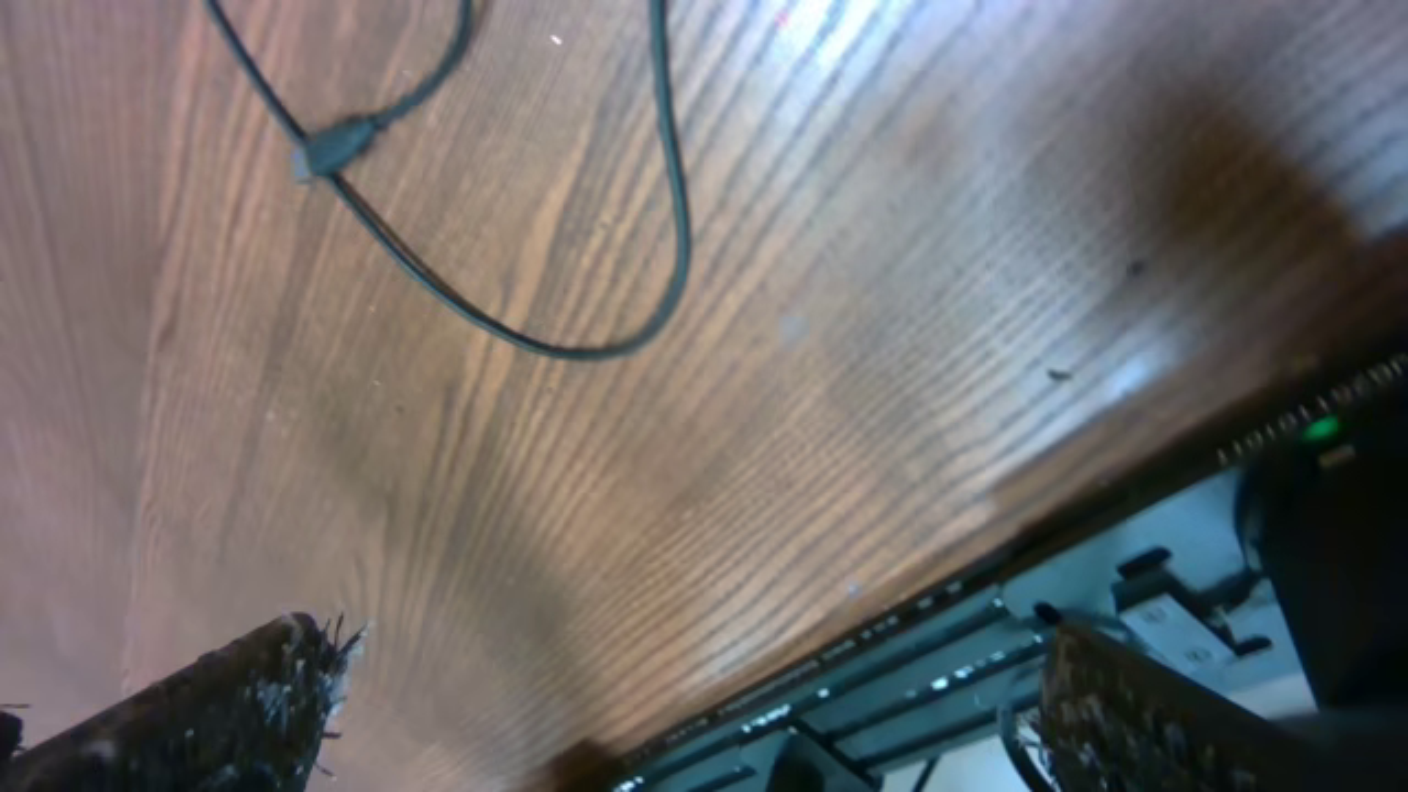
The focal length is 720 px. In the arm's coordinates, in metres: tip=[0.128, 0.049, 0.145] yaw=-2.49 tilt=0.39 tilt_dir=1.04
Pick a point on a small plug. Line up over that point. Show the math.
Small plug: pixel (335, 146)
Going straight down, the gripper lands at: (881, 247)
Gap right in the picture ~ -0.204 m
Gap up in the picture ~ 0.013 m
Picture right, in the arm's axes = (cos(yaw), sin(yaw)) = (cos(-2.49), sin(-2.49)) = (-0.795, -0.606)
Picture up, in the arm's axes = (-sin(yaw), cos(yaw)) = (0.606, -0.795)
Move = gap right * picture right + gap up * picture up = -0.204 * (-0.795, -0.606) + 0.013 * (0.606, -0.795) = (0.170, 0.113) m
Target = tip + move = (0.128, 0.049) + (0.170, 0.113) = (0.298, 0.162) m
Distance to move = sqrt(0.170**2 + 0.113**2) = 0.204 m
Lined up already (within 0.02 m)? 0.204 >= 0.02, so no
